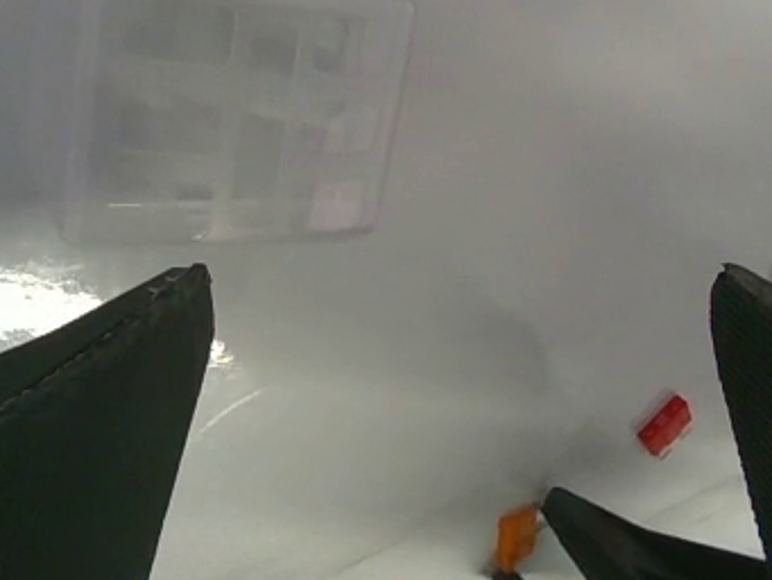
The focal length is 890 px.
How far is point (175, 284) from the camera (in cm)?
13.5
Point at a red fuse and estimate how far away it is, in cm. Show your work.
Position in the image: (668, 424)
Opposite edges: (645, 449), (687, 404)
Size in the image = √((687 − 645)² + (449 − 404)²) = 62 px
Real size ≈ 2.0 cm
Distance = focal length × real size ÷ size in the image = 890 × 2.0 ÷ 62 = 28.7 cm
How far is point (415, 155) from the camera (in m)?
0.196
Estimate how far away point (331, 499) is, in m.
0.221
